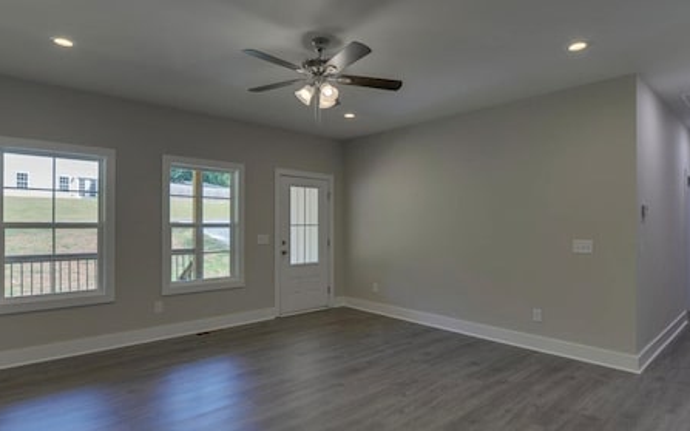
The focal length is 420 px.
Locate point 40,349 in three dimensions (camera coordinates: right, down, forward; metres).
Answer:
(-2.97, 1.31, 4.05)

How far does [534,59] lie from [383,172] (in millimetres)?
2974

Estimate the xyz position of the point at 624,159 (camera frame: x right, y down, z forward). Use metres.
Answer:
(2.58, -0.51, 3.87)

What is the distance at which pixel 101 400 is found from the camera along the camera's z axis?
3.14 m

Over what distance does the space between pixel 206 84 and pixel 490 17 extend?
2.68 metres

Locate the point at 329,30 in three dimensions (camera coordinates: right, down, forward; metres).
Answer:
(-0.11, -1.29, 2.93)

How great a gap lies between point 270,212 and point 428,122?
2.49m

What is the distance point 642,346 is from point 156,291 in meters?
5.06

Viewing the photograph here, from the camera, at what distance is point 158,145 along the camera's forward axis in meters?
4.87

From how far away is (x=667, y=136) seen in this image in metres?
4.75

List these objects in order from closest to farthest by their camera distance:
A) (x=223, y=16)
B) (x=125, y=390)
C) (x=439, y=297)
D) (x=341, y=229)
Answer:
(x=223, y=16)
(x=125, y=390)
(x=439, y=297)
(x=341, y=229)

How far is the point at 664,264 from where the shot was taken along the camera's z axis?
4554mm

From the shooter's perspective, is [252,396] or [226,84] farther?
[226,84]

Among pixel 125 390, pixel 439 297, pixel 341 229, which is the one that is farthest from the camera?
pixel 341 229

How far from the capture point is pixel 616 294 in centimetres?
390

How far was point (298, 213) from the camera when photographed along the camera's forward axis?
250 inches

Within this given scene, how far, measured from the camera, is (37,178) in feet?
13.6

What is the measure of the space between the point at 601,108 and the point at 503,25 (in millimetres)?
1761

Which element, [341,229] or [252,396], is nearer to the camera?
[252,396]

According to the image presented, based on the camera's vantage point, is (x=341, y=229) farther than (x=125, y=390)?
Yes

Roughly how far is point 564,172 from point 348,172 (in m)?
3.36

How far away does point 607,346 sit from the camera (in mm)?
3930

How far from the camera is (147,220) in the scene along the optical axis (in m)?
4.77
